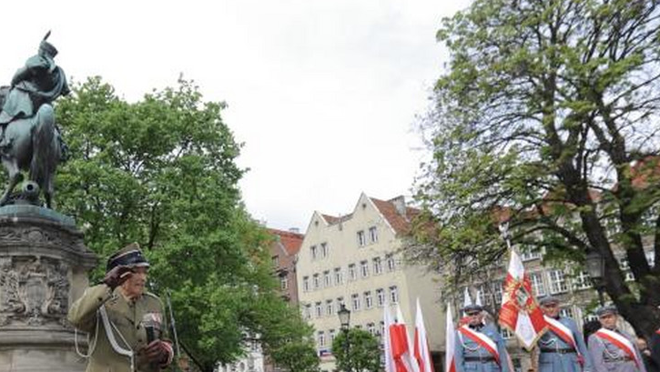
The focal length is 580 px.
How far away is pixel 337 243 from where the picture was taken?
182 feet

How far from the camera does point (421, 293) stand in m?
50.2

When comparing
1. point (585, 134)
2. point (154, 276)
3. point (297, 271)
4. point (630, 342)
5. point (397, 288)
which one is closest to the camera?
point (630, 342)

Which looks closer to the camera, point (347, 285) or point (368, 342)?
point (368, 342)

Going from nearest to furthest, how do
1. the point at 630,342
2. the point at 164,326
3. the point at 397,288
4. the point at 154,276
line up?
the point at 164,326 < the point at 630,342 < the point at 154,276 < the point at 397,288

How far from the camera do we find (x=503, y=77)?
17976mm

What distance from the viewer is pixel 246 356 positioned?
28.2 m

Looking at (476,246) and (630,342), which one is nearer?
(630,342)

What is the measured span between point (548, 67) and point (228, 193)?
42.3 ft

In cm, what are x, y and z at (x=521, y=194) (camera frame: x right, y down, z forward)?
(540, 29, 1751)

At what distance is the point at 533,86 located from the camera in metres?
17.7

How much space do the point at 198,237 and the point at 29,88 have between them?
11.3 metres

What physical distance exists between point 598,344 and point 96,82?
22163 millimetres

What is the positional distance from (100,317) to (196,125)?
21.3 metres

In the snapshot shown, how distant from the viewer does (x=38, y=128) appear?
1073 centimetres

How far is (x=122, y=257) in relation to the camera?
3988 mm

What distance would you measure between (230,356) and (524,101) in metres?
15.6

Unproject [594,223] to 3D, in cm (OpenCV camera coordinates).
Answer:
(749, 113, 1768)

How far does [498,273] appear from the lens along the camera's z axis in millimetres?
21171

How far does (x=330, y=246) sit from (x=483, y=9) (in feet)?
128

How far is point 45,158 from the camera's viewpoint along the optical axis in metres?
10.8

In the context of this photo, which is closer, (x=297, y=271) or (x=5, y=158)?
(x=5, y=158)

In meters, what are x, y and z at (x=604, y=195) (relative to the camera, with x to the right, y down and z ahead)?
(7.51, 0.32, 17.24)
